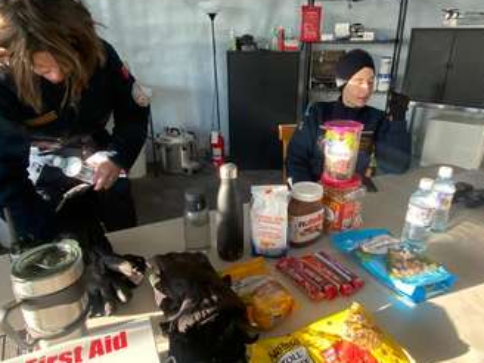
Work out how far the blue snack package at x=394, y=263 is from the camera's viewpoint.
1.042 metres
